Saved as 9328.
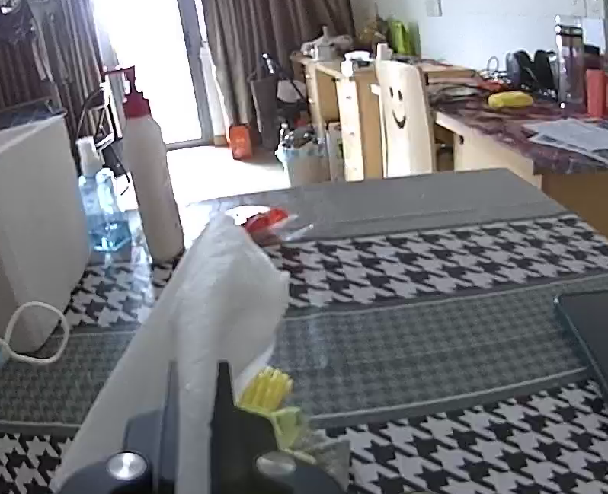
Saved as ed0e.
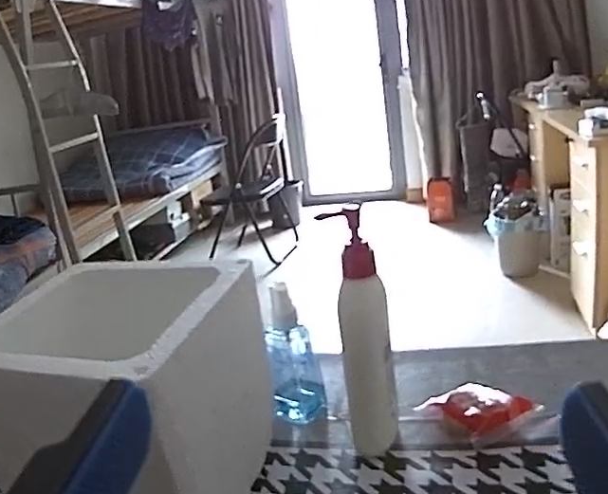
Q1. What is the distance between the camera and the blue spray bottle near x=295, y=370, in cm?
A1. 49.5

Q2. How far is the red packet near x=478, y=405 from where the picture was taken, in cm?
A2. 44.2

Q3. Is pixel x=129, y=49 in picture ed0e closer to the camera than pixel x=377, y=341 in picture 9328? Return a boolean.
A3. False

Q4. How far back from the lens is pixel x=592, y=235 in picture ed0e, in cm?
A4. 174.4

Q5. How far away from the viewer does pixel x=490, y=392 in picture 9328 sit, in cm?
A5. 26.9

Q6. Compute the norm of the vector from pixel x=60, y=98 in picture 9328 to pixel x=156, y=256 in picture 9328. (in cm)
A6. 357.4

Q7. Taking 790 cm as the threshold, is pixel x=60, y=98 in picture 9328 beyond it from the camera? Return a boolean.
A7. False

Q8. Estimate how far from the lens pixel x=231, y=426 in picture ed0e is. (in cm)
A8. 38.2

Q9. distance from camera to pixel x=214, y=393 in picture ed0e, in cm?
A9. 36.1

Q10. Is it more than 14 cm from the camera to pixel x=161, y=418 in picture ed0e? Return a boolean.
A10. True

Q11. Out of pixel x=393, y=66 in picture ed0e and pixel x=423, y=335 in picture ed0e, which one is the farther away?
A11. pixel x=393, y=66 in picture ed0e

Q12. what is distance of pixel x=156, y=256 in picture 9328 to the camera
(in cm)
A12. 45.3

